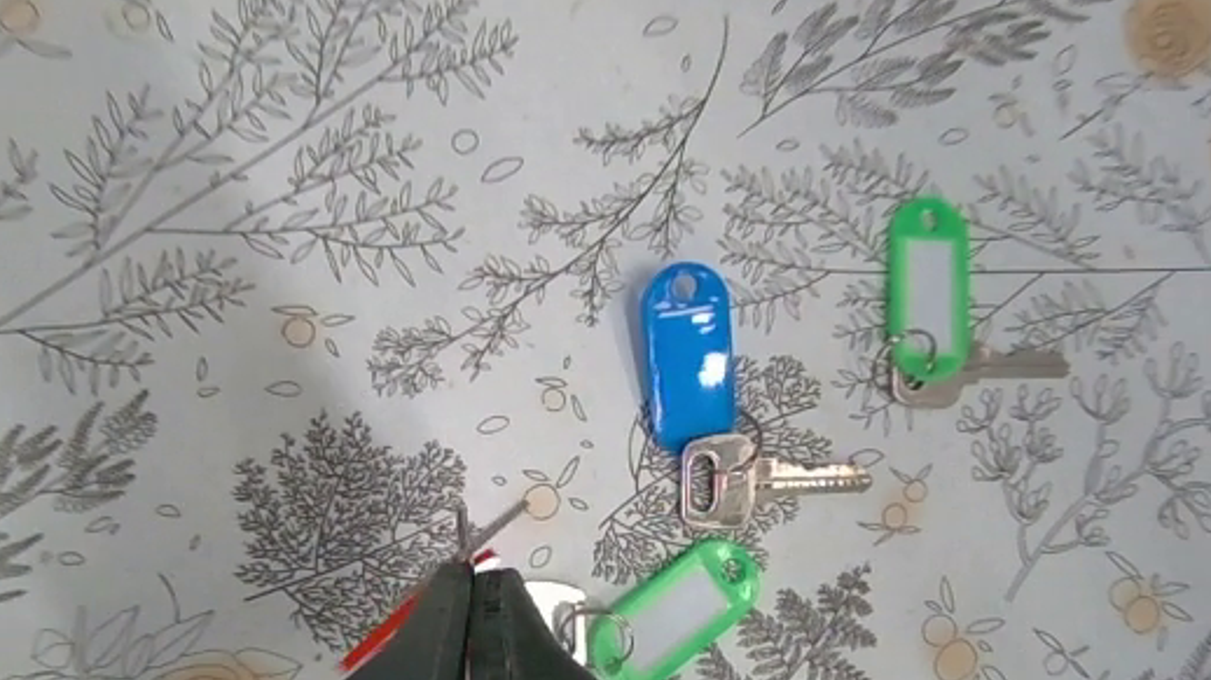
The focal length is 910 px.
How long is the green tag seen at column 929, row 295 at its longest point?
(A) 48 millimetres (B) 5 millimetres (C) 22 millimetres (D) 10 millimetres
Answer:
(A) 48 millimetres
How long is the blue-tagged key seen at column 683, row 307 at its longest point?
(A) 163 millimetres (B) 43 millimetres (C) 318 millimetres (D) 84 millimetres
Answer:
(B) 43 millimetres
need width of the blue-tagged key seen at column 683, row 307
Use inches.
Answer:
0.8 inches
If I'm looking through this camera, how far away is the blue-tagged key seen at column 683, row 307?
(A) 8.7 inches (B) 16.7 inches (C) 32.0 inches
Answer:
(A) 8.7 inches
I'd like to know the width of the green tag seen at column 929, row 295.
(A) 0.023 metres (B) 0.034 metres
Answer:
(A) 0.023 metres
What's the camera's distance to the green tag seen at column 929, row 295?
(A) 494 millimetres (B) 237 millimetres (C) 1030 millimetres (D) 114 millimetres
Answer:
(B) 237 millimetres
